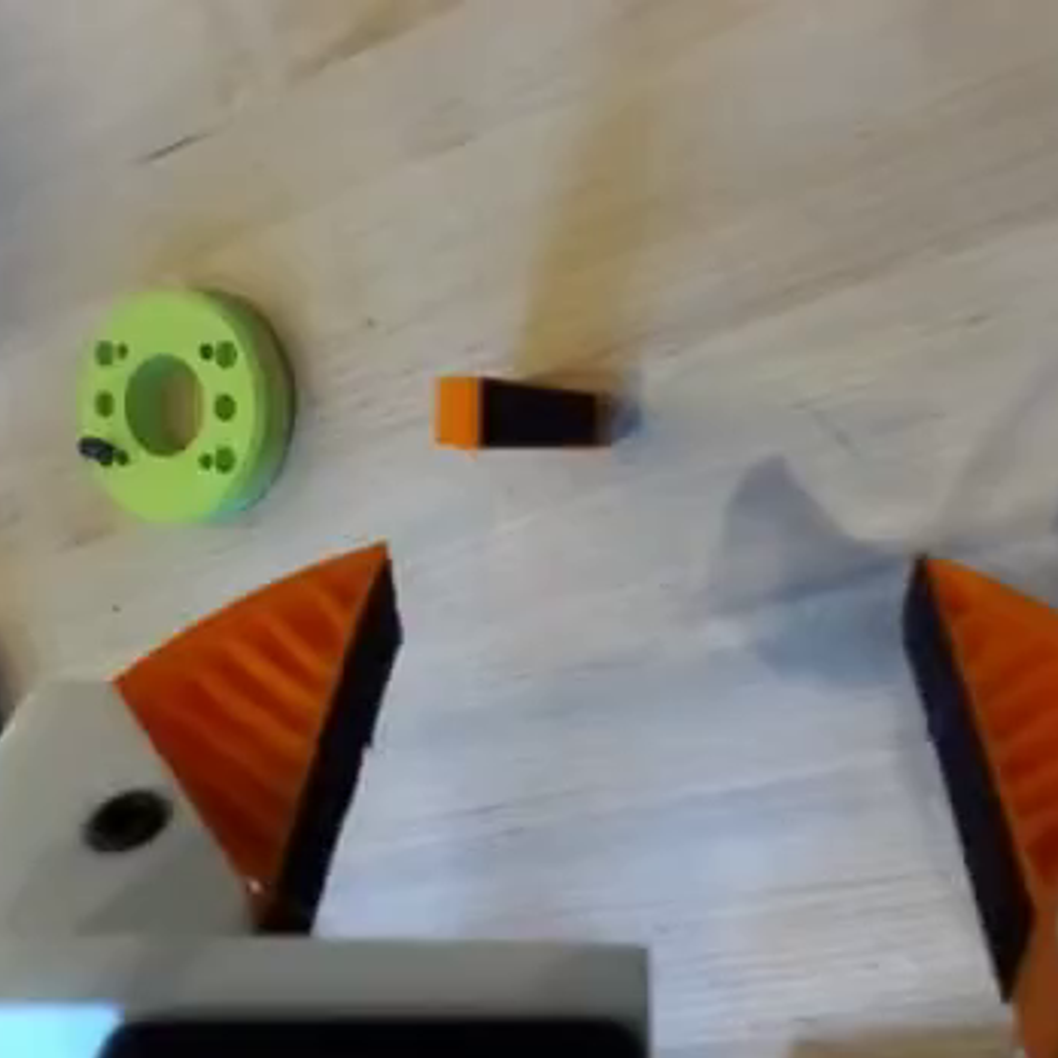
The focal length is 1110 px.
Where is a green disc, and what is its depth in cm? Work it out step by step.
Position in the image: (190, 381)
Edges: (186, 293), (186, 521)
Span in the image = 521 - 293 = 228 px
Physical span ~ 8.4 cm
Depth = focal length * physical span / span in the image = 1110 * 8.4 / 228 = 40.9 cm
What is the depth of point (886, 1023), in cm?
35.2
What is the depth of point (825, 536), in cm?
34.9
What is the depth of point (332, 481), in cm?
41.3
